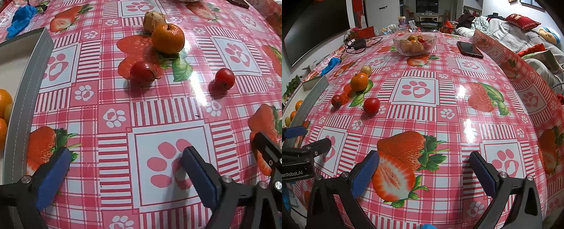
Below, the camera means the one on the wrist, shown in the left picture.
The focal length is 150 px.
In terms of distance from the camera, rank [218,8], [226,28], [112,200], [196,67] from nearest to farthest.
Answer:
[112,200] < [196,67] < [226,28] < [218,8]

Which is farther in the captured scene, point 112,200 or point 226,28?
point 226,28

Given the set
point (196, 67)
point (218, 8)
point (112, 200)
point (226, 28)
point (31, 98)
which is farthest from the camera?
point (218, 8)

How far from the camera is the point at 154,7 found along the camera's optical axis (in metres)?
0.204

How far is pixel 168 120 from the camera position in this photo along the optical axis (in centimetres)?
13.0

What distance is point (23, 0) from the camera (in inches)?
10.31

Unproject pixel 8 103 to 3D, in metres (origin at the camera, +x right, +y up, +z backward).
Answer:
(-0.140, 0.010, -0.110)

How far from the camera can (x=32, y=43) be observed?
0.497 feet

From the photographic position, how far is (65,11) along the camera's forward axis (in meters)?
0.207

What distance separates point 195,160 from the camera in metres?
0.093

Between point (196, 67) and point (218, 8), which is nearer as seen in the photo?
point (196, 67)

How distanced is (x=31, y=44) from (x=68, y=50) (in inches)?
2.54

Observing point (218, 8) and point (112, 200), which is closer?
point (112, 200)

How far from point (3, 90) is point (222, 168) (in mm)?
238

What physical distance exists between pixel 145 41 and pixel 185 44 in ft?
0.170

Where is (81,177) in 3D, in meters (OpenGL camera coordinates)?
(-0.049, -0.054, -0.110)

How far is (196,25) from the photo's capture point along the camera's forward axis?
18.8cm

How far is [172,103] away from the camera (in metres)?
0.136

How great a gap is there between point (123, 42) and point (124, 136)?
0.375 feet

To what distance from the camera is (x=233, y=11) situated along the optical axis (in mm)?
226

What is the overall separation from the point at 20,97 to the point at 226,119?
0.201 meters

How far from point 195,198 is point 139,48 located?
0.542 feet

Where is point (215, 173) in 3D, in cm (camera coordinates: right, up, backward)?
(4.6, -3.6, -7.7)
